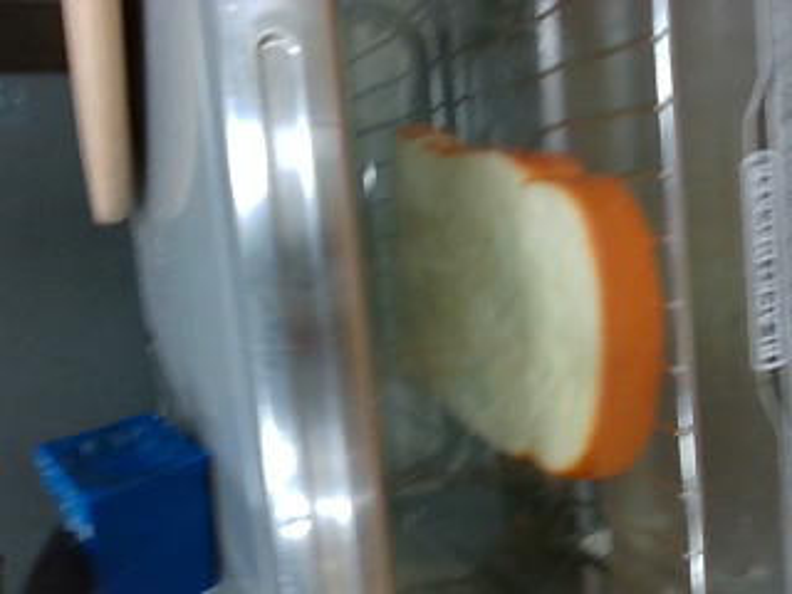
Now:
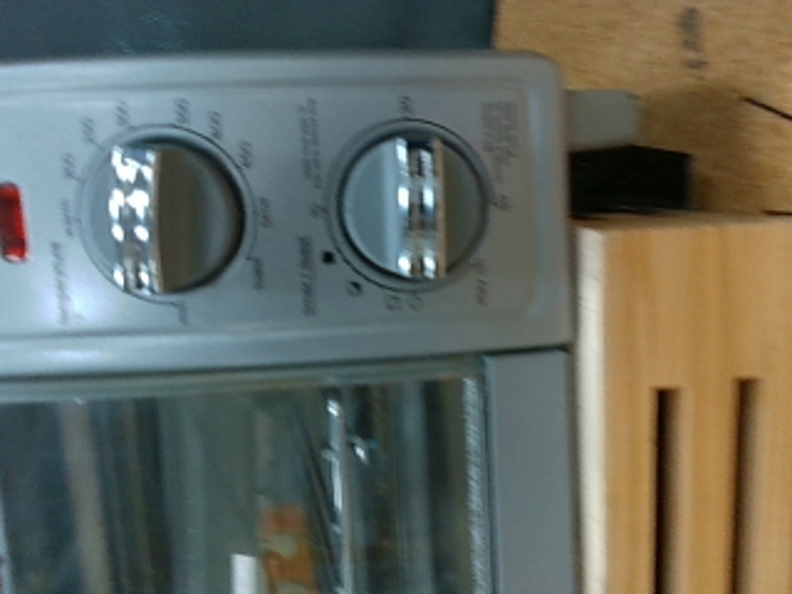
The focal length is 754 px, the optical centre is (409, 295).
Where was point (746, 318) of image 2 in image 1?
out of view
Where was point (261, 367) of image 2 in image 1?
out of view
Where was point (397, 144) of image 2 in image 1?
out of view
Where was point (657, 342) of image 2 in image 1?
out of view
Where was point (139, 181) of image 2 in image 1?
out of view
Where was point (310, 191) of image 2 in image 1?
out of view
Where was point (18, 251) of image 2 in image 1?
out of view
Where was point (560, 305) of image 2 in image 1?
out of view
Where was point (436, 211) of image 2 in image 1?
out of view
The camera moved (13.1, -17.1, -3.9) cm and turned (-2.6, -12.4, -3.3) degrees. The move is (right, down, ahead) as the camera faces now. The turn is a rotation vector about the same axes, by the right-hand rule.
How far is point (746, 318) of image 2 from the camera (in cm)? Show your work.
In image 1: out of view, so can't triangulate
Depth ≈ 21.0 cm
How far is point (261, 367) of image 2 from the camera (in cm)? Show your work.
In image 1: out of view, so can't triangulate
Depth ≈ 19.7 cm
